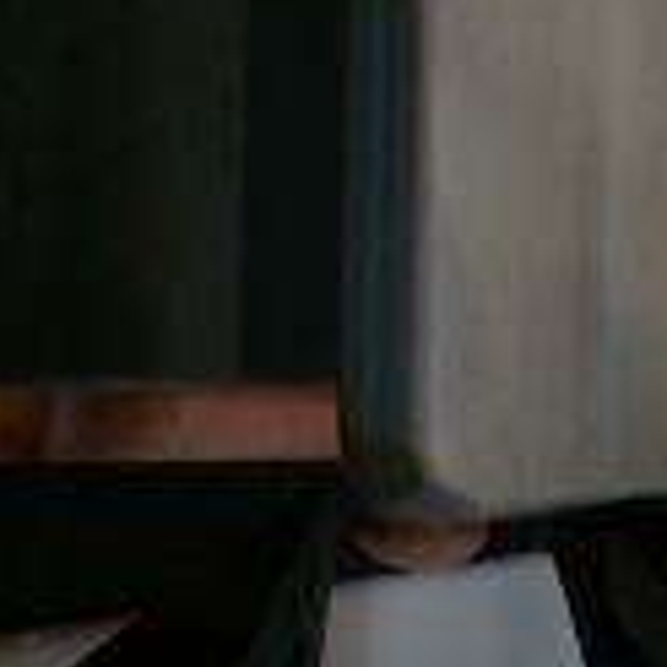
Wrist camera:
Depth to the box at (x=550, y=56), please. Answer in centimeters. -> 8.2 centimeters
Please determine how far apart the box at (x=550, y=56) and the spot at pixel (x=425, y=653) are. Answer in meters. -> 0.140 meters
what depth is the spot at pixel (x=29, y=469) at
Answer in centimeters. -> 13.1 centimeters
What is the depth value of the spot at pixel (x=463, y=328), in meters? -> 0.070 meters
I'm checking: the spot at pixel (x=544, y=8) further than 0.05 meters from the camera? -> Yes
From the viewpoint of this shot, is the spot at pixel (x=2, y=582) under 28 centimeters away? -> Yes
